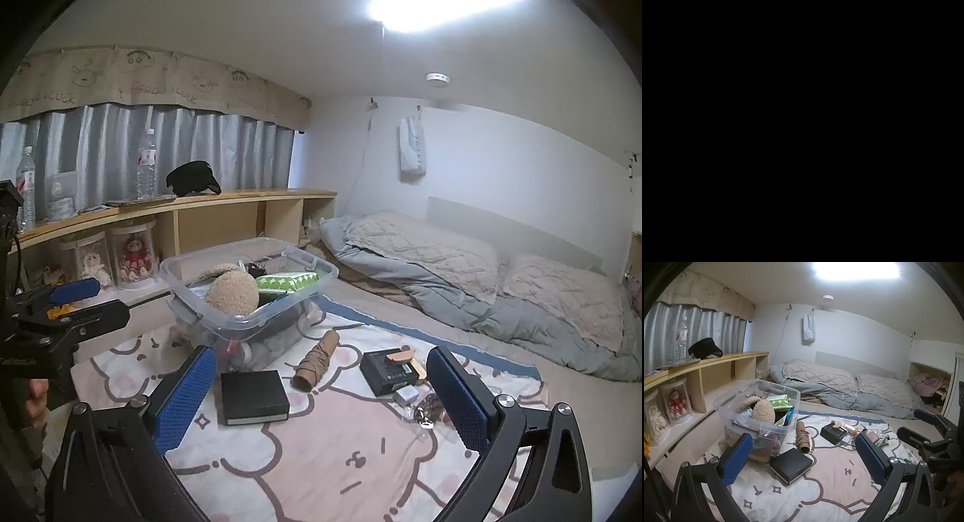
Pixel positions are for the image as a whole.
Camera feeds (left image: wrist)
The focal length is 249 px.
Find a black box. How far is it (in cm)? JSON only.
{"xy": [253, 395], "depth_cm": 37.9}
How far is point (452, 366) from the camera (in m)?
0.09
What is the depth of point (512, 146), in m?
0.86
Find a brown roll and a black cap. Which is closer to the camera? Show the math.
Brown roll: pixel (317, 359), depth ≈ 51.1 cm
Black cap: pixel (192, 178), depth ≈ 69.7 cm
Comparison: 51.1 < 69.7
Closer: brown roll
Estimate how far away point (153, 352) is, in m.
0.45
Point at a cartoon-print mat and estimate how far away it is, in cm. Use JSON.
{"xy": [341, 442], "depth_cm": 35.2}
